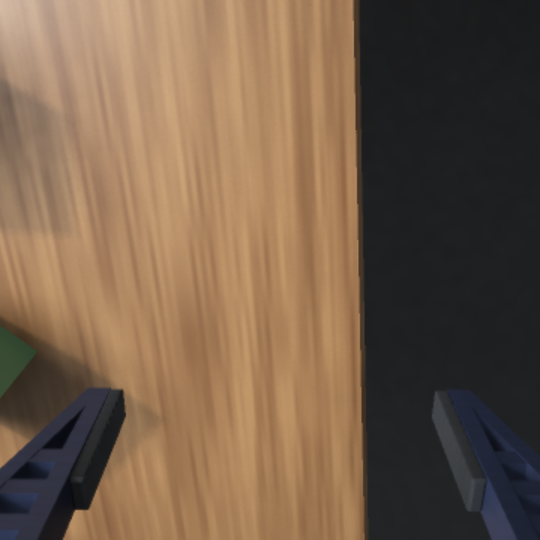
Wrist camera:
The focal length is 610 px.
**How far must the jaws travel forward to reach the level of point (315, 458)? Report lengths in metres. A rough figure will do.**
around 0.11 m

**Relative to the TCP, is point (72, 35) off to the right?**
no

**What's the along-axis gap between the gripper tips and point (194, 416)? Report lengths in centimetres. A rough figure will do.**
around 11 cm

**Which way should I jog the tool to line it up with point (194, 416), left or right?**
left

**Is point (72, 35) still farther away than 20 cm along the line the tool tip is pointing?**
no

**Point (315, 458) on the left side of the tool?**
no

